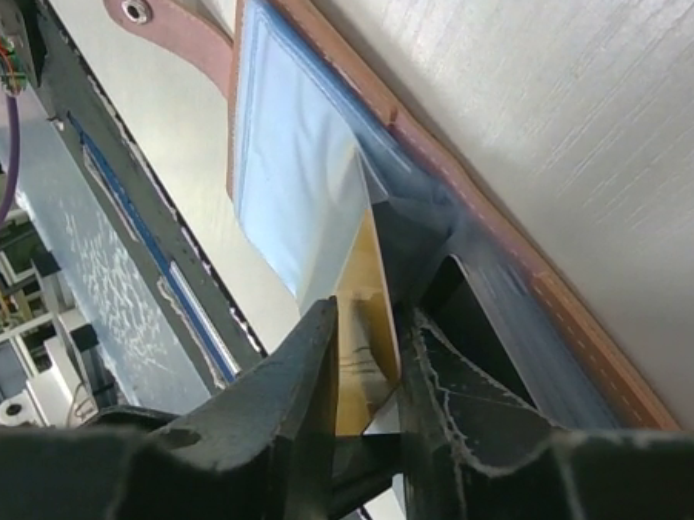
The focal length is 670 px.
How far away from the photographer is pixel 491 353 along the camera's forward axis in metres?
0.125

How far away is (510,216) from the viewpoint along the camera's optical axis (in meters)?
0.124

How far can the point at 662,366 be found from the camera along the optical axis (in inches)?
4.25

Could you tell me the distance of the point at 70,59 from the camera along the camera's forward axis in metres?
0.354

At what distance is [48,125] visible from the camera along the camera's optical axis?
47.2cm

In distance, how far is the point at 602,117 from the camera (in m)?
0.097

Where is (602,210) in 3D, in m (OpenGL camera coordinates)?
(0.041, 0.008, -0.105)

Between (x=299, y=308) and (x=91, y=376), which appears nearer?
(x=299, y=308)

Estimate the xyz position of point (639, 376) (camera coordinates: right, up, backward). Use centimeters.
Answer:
(5.0, -2.0, -11.2)

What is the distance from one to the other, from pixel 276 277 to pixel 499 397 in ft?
0.512

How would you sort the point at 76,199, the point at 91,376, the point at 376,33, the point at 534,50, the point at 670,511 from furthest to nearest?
1. the point at 91,376
2. the point at 76,199
3. the point at 376,33
4. the point at 534,50
5. the point at 670,511

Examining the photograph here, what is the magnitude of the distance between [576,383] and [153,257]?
0.961 feet

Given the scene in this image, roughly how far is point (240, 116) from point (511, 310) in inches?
3.88

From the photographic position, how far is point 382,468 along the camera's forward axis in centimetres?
14.1

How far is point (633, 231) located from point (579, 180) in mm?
12

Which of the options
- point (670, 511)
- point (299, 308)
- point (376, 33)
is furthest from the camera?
point (299, 308)

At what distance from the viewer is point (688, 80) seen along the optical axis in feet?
0.275

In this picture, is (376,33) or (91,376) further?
(91,376)

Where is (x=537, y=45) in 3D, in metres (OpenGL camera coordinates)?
(0.030, 0.034, -0.101)

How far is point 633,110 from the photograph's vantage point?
9.3cm

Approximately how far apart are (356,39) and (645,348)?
84 millimetres

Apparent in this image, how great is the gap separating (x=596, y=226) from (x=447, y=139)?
35 mm

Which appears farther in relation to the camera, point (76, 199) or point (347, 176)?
point (76, 199)
